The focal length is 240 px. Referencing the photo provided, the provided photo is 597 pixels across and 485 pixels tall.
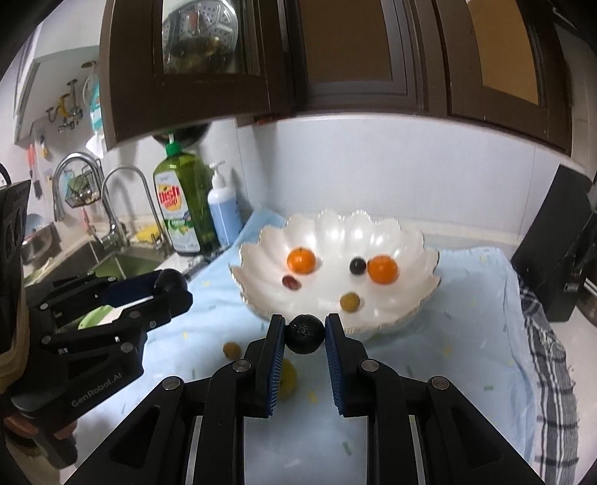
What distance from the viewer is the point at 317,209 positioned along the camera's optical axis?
1.536ft

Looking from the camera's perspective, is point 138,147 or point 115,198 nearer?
point 138,147

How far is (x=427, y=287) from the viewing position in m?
0.245

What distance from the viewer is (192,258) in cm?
48.4

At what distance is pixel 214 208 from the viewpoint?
45.1cm

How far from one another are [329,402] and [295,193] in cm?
37.4

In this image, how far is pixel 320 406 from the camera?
19.0 centimetres

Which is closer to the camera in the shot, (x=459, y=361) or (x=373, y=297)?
(x=459, y=361)

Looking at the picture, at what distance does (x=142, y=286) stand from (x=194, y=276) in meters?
0.273

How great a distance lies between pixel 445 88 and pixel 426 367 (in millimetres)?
471

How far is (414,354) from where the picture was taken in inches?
8.86

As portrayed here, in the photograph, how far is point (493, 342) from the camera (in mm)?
205

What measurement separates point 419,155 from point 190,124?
0.362m

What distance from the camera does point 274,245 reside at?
40.4cm

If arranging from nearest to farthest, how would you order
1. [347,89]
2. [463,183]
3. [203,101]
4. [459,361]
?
[459,361]
[203,101]
[463,183]
[347,89]

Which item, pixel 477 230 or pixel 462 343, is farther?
pixel 477 230

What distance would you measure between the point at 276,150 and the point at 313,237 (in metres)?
0.183

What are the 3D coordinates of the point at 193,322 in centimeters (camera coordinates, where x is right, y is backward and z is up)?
(-15.3, -30.6, -11.4)

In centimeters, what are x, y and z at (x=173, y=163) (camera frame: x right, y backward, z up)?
(-24.3, -39.7, 15.7)

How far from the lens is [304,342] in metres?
0.111

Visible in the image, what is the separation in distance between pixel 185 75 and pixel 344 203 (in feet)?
1.152

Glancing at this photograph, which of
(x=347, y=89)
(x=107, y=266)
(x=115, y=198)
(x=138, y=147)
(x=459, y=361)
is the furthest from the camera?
(x=115, y=198)

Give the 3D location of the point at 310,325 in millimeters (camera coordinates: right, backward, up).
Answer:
(6, -116, -43)
